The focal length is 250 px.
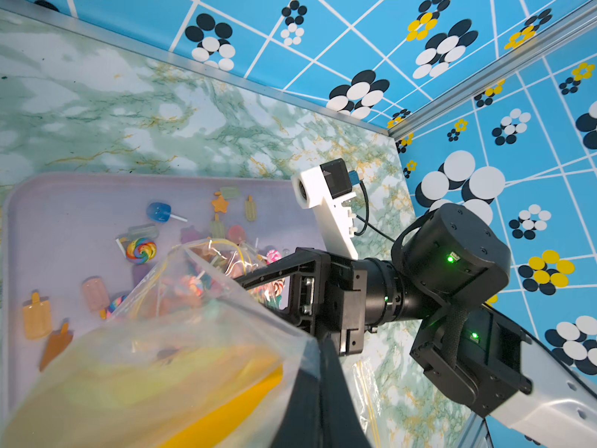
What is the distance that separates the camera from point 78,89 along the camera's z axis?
0.933 feet

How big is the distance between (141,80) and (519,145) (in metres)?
0.762

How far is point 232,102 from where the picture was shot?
40.5 cm

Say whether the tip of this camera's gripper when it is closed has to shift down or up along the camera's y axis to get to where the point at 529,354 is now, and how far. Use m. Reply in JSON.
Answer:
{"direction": "down", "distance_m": 0.063}

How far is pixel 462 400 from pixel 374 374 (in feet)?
0.877

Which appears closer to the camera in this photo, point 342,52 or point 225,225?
point 225,225

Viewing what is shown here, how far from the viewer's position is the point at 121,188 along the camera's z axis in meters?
0.286

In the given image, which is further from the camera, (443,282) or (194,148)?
(194,148)

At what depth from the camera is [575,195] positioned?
0.489 meters

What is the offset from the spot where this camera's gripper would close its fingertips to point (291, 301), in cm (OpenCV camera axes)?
(-1.2, 1.8, 12.8)

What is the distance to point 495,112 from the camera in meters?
0.584

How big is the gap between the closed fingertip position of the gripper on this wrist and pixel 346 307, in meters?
0.097

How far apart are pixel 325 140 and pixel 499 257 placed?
1.327 ft

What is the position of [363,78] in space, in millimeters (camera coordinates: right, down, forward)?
(143, -297, 526)

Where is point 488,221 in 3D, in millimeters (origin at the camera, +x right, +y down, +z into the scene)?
(491, -5, 614)

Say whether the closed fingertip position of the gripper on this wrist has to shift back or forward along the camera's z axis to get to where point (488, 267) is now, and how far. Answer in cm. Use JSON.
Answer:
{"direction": "forward", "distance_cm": 8.4}

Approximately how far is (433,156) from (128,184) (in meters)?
0.734

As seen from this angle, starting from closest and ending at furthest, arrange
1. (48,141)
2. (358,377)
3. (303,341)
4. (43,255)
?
(303,341), (43,255), (48,141), (358,377)

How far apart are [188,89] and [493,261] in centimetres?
41.0

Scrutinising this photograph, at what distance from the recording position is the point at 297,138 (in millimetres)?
479

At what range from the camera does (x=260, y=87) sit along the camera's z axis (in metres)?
0.470

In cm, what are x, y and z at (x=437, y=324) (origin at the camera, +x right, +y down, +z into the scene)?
(13.0, 8.7, 23.0)

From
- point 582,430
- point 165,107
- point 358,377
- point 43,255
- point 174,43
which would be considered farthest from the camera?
point 358,377

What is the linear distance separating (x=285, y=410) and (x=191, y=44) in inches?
18.15

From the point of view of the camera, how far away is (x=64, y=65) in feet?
0.924

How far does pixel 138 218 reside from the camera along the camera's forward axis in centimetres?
28.9

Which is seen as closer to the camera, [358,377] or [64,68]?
[64,68]
